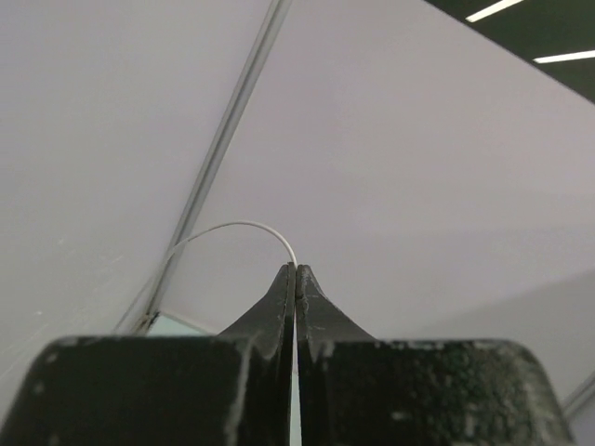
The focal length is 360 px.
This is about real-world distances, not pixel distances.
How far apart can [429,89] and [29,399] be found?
0.858 metres

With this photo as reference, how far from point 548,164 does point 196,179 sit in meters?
0.809

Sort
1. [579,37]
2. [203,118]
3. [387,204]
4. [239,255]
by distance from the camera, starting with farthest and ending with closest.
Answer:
[579,37] → [239,255] → [387,204] → [203,118]

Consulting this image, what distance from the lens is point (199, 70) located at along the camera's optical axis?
1.817 feet

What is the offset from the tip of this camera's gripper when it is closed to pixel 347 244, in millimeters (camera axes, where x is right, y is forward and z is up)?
(119, 764, -30)

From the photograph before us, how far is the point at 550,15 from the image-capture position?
160.4 centimetres

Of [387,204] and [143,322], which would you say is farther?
[143,322]

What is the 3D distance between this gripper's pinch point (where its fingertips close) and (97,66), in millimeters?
286

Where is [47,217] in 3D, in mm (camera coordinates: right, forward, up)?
(-233, 331, 7)

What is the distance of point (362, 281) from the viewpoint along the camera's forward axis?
0.946 metres

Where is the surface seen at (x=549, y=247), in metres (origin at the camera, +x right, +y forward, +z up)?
(0.616, 0.889, -0.054)

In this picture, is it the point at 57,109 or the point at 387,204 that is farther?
the point at 387,204

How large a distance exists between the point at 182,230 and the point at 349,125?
0.477m

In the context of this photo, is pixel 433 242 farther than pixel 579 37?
No

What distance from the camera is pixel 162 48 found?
0.416 meters

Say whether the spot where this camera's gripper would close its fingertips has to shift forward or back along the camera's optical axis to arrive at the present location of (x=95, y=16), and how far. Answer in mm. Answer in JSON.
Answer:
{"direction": "forward", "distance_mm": 135}

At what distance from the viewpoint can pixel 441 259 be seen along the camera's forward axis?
91.6 cm

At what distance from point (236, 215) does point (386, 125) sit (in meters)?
0.410

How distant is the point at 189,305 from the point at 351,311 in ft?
1.464

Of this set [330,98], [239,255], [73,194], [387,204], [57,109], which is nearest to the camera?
[57,109]

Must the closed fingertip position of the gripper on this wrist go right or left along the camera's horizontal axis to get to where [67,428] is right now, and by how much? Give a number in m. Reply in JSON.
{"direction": "left", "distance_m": 0.017}

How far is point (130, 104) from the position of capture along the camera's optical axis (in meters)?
0.396

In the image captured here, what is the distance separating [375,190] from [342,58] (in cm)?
30.1

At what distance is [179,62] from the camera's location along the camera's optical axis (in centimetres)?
47.8

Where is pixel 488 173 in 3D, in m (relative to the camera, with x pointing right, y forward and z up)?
(0.433, 0.832, 0.122)

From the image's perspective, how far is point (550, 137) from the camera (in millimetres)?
797

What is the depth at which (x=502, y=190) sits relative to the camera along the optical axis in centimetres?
84.5
